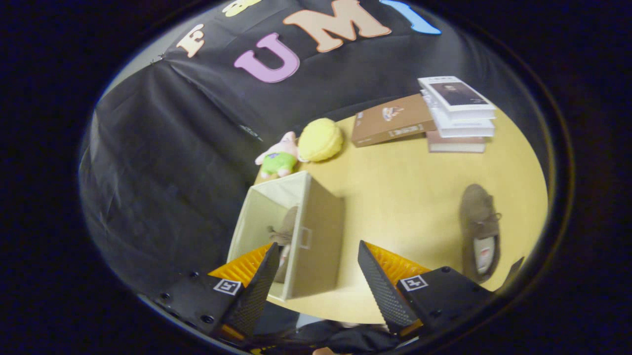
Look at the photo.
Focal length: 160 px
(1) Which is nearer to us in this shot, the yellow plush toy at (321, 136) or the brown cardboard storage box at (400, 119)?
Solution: the brown cardboard storage box
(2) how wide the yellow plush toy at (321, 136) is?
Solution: 6 inches
